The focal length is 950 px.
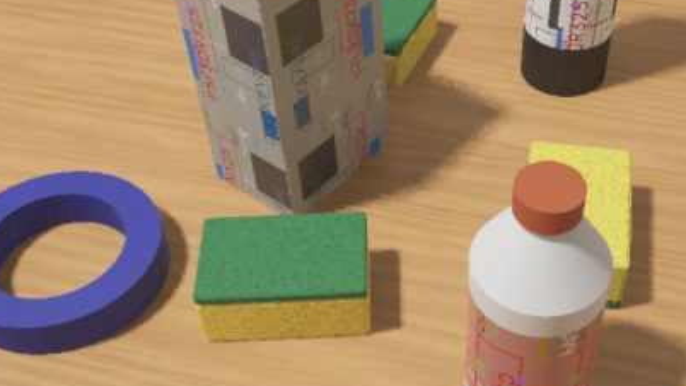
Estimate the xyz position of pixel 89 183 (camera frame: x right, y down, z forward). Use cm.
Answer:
(-14.5, -0.5, 57.5)

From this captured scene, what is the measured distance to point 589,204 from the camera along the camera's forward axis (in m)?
0.52

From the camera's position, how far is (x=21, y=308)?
0.51 m

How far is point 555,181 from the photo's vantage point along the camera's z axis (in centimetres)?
37.7

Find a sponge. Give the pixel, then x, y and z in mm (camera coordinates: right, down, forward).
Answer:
(284, 275), at (-30, 43, 496)

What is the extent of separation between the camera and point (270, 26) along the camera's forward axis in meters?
0.48

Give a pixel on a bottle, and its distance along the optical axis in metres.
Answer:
[534,306], 0.385 metres

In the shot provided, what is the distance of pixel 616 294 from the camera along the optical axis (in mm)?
500

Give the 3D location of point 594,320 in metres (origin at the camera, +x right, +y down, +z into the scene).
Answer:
(0.109, 0.055, 0.401)

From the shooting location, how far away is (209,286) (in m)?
0.49

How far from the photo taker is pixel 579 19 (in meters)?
0.59

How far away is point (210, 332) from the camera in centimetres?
51.0

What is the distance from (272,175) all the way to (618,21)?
0.31 metres
